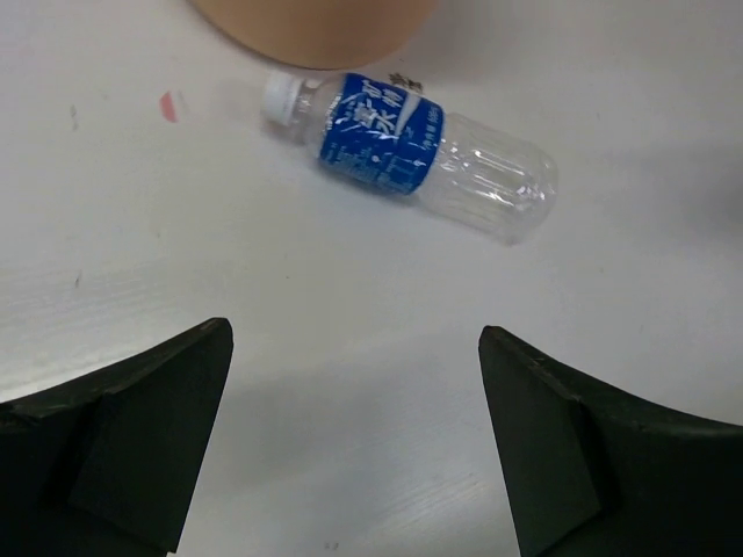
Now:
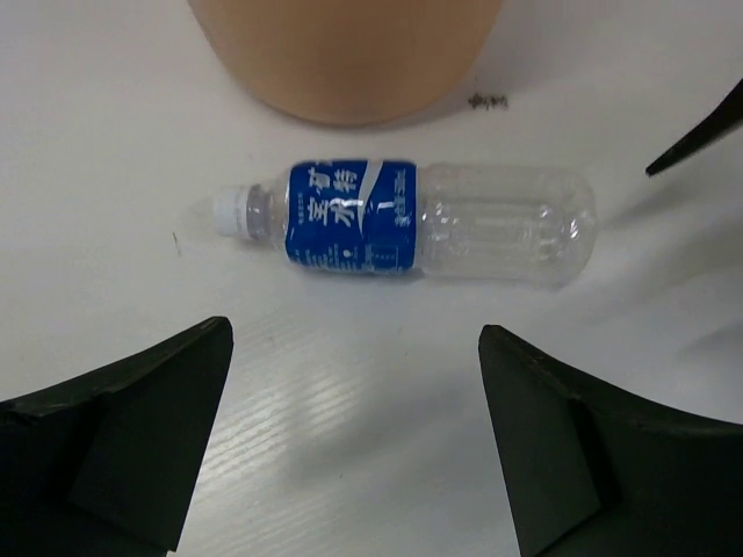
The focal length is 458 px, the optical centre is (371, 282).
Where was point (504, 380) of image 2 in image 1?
on the gripper
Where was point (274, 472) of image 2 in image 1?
hidden
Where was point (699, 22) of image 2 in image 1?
[575, 80]
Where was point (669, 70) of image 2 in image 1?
[548, 108]
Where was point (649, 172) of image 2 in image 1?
moved
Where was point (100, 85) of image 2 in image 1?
out of view
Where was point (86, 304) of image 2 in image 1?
out of view
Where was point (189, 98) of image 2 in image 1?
out of view
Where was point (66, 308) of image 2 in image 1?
out of view
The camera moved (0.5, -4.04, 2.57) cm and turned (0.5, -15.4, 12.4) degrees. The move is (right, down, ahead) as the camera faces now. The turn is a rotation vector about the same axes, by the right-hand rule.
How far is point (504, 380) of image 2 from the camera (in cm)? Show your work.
In image 1: it moves with the camera, so can't triangulate
Depth ≈ 12.3 cm
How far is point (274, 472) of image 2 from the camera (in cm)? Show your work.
In image 1: hidden, so can't triangulate
Depth ≈ 25.1 cm
